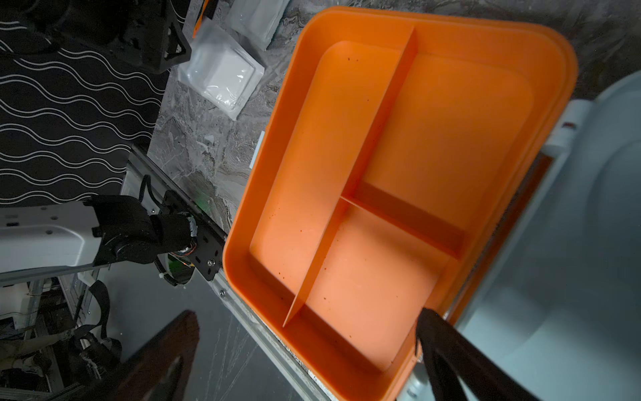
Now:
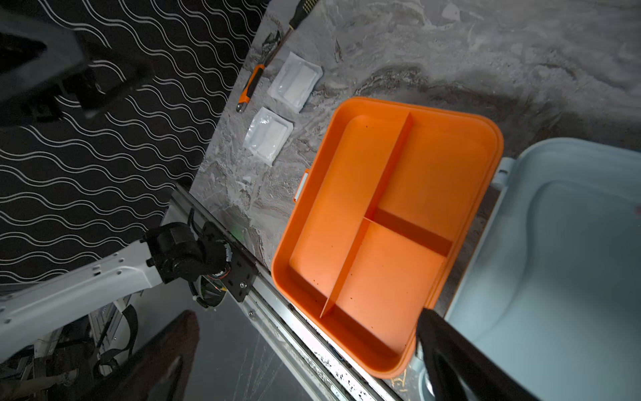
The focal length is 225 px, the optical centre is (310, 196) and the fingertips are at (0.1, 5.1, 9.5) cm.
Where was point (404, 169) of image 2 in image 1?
[401, 123]
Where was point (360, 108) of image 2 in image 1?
[339, 27]
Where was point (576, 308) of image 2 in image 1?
out of view
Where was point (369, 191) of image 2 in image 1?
[350, 158]
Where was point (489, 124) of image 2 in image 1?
[555, 38]
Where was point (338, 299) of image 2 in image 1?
[309, 298]
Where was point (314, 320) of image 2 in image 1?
[275, 330]
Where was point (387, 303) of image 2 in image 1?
[370, 308]
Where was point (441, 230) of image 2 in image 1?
[451, 216]
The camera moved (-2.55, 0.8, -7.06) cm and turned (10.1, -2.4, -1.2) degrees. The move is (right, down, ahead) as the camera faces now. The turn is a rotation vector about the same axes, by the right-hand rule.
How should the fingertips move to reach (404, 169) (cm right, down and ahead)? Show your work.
Match in image 1: (401, 123)
Lens distortion: small
Without the rotation = (401, 123) rotated by (-10.1, 2.4, 1.2) degrees = (409, 166)
Shift in x = 409 - 404 = 5 px, too small to triangulate
Depth by eye ≈ 23.0 cm
Right of the camera ≈ 9.6 cm
Down from the camera ≈ -2.6 cm
From the fingertips = (right, down, depth) - fingertips = (9.6, -2.6, 23.0) - (0.1, 5.1, 9.5) = (9.5, -7.7, 13.5) cm
Between the fingers? no
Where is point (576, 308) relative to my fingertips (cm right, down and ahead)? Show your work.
Match in image 1: out of view, so can't triangulate
Depth by eye ≈ 16.2 cm
Right of the camera ≈ 19.3 cm
Down from the camera ≈ 7.6 cm
From the fingertips = (right, down, depth) - fingertips = (19.3, 7.6, 16.2) - (0.1, 5.1, 9.5) = (19.2, 2.5, 6.7) cm
Between the fingers? no
